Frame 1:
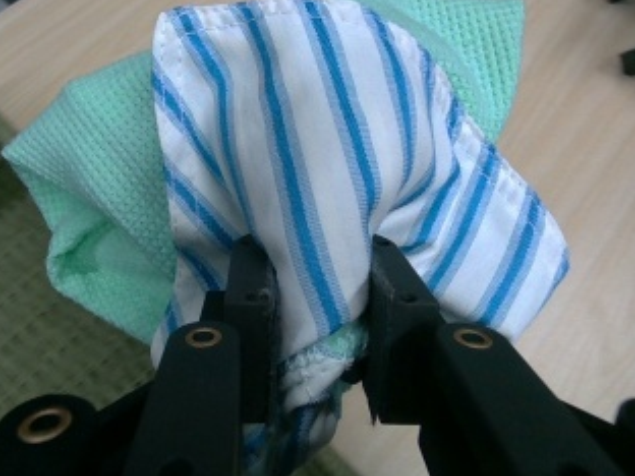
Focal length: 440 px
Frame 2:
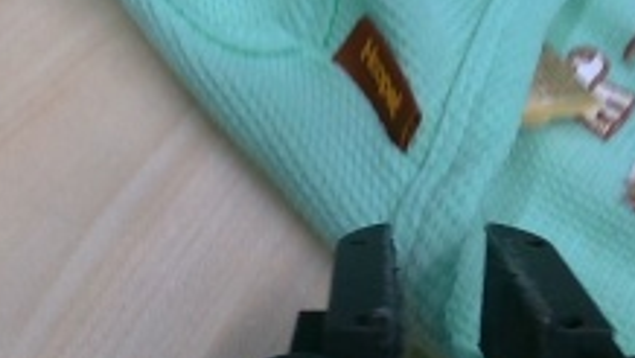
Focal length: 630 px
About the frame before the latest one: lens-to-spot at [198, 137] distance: 9.5 centimeters
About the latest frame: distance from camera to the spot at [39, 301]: 12.9 centimeters
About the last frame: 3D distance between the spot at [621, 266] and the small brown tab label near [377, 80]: 5.7 centimeters
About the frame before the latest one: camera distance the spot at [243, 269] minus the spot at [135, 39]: -27.0 centimeters
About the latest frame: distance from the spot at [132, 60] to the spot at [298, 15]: 4.7 centimeters
